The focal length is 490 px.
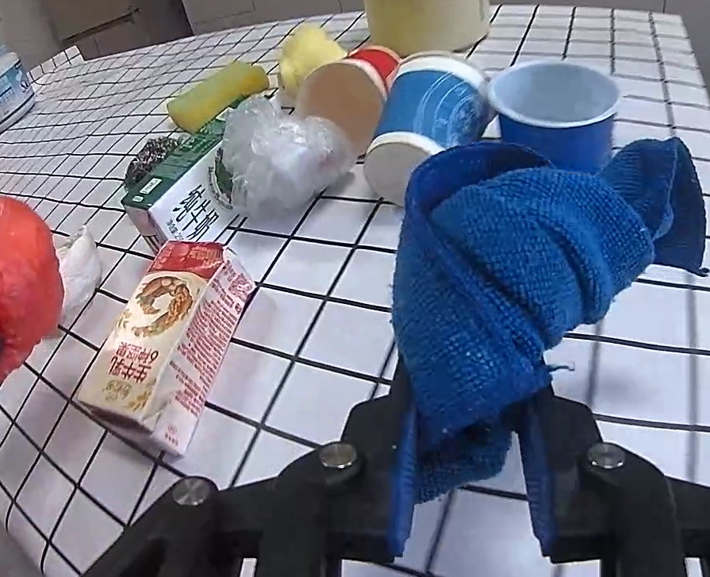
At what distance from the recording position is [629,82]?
0.313m

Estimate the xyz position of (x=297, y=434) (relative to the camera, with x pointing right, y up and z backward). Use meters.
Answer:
(-0.026, -0.062, -0.202)

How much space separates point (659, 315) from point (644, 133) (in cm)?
15.3

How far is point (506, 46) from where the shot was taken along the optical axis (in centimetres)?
39.9

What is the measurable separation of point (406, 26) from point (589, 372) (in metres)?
0.352

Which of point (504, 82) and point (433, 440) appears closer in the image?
point (433, 440)

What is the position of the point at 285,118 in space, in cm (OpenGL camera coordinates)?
(-4.3, 9.7, -27.2)

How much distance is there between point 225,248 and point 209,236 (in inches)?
2.44

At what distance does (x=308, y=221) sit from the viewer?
29.3 centimetres

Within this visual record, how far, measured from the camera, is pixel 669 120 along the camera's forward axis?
271 millimetres

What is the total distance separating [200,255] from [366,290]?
0.090 m

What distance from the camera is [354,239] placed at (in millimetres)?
272

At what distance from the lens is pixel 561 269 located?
9.8 centimetres

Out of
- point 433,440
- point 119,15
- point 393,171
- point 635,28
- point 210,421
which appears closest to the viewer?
point 433,440

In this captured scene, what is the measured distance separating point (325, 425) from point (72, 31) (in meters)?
2.733

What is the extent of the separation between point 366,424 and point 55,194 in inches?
19.36

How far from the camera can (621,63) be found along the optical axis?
0.336 meters

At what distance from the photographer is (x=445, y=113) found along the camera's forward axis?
247mm

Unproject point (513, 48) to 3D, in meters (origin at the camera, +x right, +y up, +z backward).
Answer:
(0.140, 0.224, -0.393)

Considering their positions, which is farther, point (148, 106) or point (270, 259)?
point (148, 106)

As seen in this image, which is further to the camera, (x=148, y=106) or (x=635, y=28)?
(x=148, y=106)

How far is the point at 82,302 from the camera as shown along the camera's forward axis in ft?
0.968

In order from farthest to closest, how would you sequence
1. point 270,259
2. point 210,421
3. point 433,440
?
point 270,259 > point 210,421 > point 433,440
